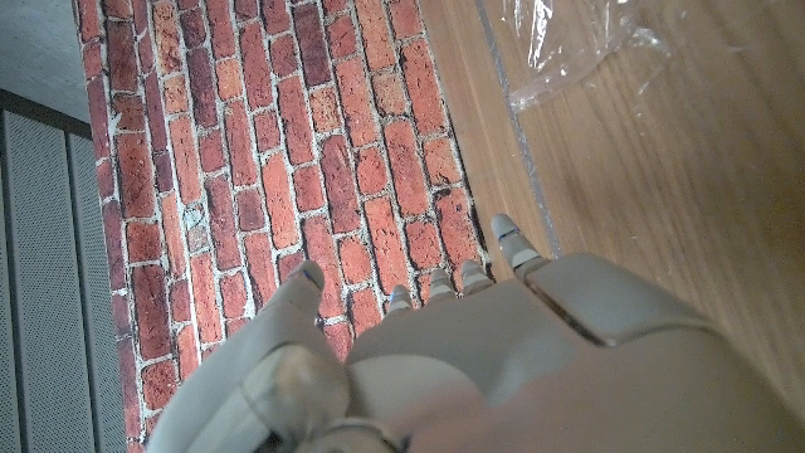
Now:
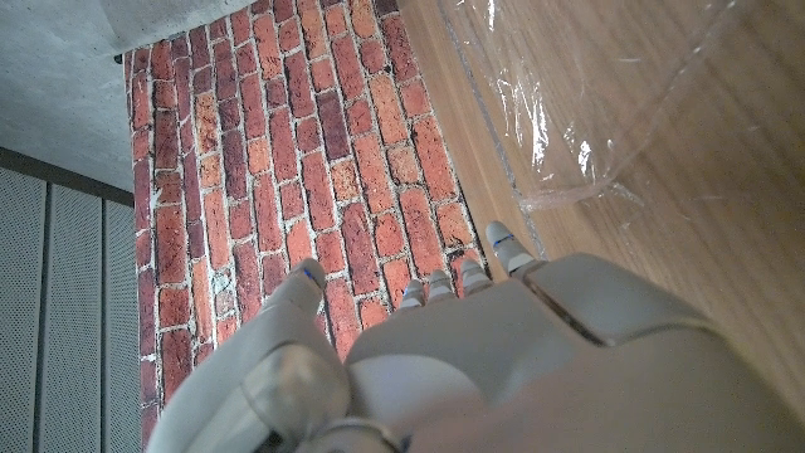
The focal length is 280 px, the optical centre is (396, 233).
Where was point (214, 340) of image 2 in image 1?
[188, 276]
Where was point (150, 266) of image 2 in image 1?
[114, 197]
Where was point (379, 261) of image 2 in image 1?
[360, 199]
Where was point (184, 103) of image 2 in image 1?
[140, 13]
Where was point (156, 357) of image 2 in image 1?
[127, 292]
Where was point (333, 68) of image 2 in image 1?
out of view
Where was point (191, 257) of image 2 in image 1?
[160, 190]
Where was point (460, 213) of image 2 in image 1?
[449, 149]
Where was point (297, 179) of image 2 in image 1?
[272, 107]
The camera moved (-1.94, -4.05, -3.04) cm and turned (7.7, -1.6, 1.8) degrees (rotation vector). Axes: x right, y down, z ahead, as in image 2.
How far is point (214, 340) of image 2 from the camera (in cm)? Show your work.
In image 1: (188, 276)
Lens distortion: small, but non-square pixels can throw off triangulation
Depth ~ 63.7 cm
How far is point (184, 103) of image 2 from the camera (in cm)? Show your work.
In image 1: (140, 13)
Lens distortion: small, but non-square pixels can throw off triangulation
Depth ~ 79.1 cm
